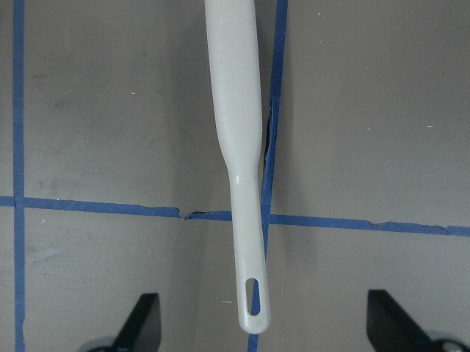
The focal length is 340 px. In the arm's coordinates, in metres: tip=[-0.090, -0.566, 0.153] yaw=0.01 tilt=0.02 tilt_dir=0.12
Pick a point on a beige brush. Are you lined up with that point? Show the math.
Beige brush: at (239, 110)
Spot straight below the gripper: (250, 241)
Error right in the image ≈ -0.007 m
Error up in the image ≈ 0.100 m
Image right, in the arm's axes = (cos(yaw), sin(yaw)) = (cos(0.01), sin(0.01)) = (1.000, 0.010)
Image up, in the arm's axes = (-sin(yaw), cos(yaw)) = (-0.010, 1.000)
Move = error right · image right + error up · image up = -0.007 · (1.000, 0.010) + 0.100 · (-0.010, 1.000) = (-0.008, 0.100) m
New position = tip + move = (-0.090, -0.566) + (-0.008, 0.100) = (-0.098, -0.466) m
Distance to move = √((-0.008)² + 0.100²) = 0.100 m
Lined up (within 0.02 m)? 0.100 ≥ 0.02, so no
